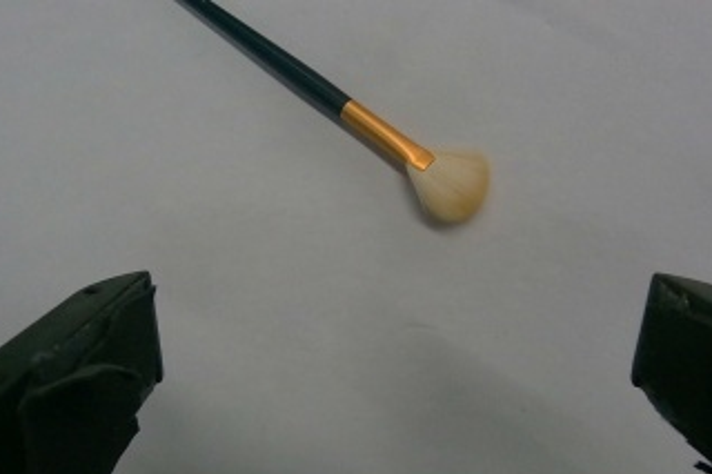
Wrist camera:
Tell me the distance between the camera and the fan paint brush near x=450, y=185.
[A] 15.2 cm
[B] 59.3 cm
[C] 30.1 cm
A
